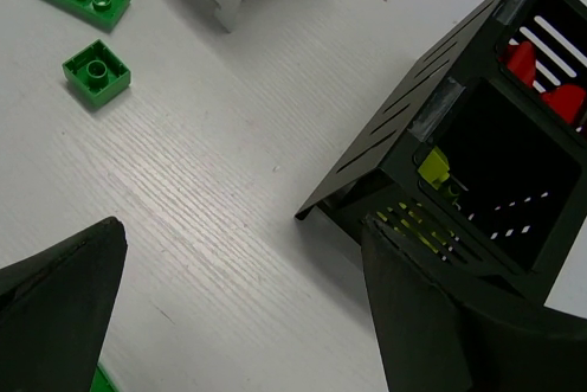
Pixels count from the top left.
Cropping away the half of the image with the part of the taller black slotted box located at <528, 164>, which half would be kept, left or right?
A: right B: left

B: left

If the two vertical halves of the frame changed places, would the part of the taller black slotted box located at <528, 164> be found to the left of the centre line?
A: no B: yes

B: yes

